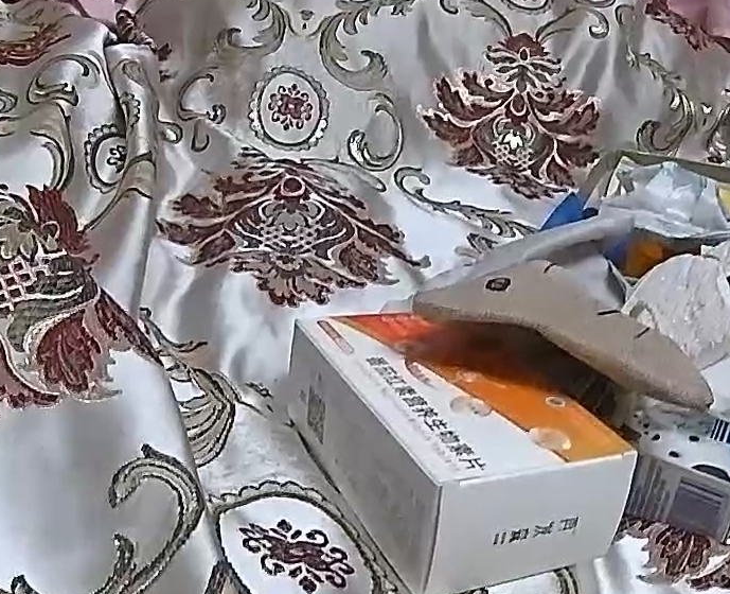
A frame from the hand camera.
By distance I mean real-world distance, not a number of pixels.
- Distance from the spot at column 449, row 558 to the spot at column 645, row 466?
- Approx. 11 cm
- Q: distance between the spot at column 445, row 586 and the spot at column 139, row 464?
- Approx. 10 cm
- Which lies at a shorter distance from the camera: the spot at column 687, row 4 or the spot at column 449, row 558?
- The spot at column 449, row 558
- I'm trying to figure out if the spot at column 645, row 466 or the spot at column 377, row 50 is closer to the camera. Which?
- The spot at column 645, row 466
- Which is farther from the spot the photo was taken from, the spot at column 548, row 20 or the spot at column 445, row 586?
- The spot at column 548, row 20
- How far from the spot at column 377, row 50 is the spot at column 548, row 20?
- Approx. 18 cm
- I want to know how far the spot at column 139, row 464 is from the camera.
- Approx. 22 cm
